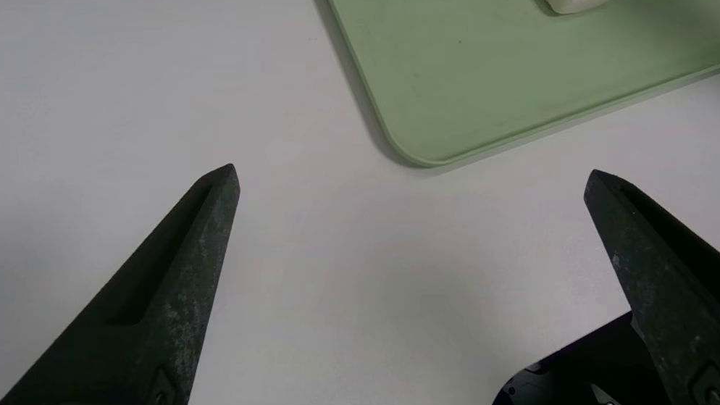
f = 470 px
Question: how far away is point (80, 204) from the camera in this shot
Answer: About 27.1 cm

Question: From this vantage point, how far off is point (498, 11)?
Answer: About 36.0 cm

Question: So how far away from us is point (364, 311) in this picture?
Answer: About 28.9 cm

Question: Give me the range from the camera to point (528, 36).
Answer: About 36.1 cm

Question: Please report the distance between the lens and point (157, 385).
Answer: About 7.5 cm

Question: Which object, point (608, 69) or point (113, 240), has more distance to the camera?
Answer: Point (608, 69)

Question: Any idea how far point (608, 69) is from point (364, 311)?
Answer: About 27.6 cm

